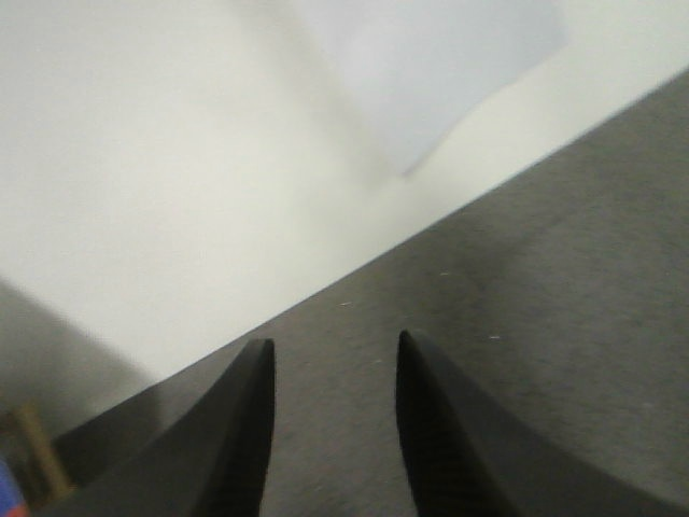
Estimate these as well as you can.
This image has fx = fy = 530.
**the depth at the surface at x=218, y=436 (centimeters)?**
About 7.8 cm.

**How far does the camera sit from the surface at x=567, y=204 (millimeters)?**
About 539 mm.

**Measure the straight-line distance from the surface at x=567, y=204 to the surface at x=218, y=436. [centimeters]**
About 52.7 cm.

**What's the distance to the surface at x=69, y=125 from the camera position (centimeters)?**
About 43.3 cm.

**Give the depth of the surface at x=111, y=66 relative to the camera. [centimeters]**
About 41.3 cm.

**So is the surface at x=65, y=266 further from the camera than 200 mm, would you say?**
Yep.

